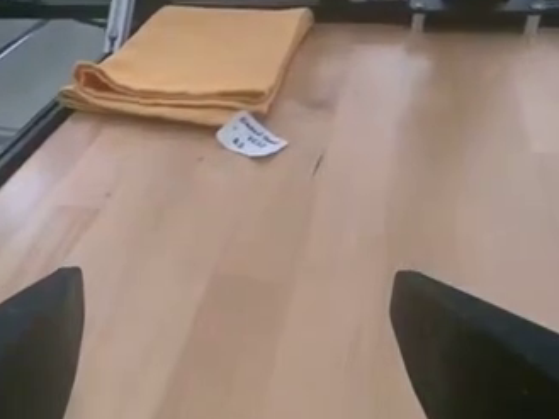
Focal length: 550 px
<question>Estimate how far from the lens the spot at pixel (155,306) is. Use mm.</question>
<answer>301 mm, roughly.</answer>
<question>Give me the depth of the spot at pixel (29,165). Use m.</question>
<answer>0.415 m from the camera.</answer>
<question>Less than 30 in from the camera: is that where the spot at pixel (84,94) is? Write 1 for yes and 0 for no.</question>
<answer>1</answer>
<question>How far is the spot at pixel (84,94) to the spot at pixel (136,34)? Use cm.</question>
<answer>approx 13.8 cm</answer>
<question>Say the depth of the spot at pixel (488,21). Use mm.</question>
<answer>That's 598 mm.</answer>
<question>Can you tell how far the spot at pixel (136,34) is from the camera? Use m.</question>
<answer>Roughly 0.572 m.</answer>
